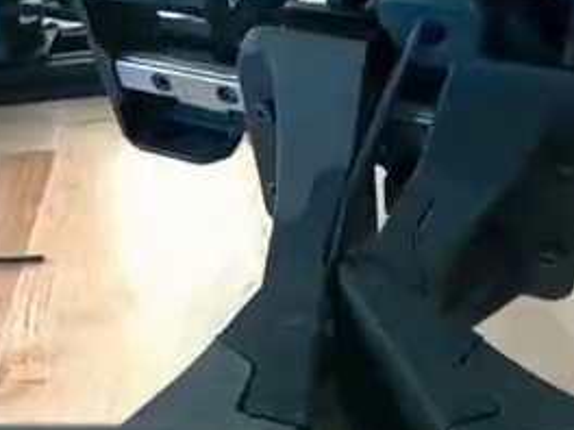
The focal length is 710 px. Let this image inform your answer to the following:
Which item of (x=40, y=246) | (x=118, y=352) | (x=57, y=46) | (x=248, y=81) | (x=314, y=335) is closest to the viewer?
(x=314, y=335)

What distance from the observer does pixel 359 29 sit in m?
0.139

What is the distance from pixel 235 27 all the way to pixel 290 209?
0.053 meters

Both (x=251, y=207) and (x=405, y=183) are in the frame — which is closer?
(x=405, y=183)

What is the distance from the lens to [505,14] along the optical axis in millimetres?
138

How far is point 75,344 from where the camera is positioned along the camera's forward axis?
8.81 inches

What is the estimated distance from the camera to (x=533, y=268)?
13.9 cm

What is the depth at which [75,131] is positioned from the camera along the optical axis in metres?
0.358

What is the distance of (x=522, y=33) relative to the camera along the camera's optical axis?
5.43 inches

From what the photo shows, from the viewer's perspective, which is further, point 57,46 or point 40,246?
point 57,46

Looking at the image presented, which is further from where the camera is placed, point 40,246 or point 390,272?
point 40,246

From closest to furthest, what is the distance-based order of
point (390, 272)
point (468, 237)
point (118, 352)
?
point (390, 272), point (468, 237), point (118, 352)

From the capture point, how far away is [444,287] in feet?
0.377

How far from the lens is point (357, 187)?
123 mm

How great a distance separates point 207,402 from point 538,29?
0.109 metres

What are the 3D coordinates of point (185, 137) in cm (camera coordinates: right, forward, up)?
(-2.8, 19.1, 2.1)

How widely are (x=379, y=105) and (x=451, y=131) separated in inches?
0.60

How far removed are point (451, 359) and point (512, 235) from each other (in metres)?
0.066

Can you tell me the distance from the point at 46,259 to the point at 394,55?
17.4cm

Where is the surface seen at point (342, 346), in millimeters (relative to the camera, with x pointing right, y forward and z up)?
(7, 93, -17)

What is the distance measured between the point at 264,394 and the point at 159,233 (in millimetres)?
216

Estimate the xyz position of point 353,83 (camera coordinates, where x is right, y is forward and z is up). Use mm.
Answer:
(12, 129, 24)

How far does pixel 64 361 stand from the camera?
0.713 ft
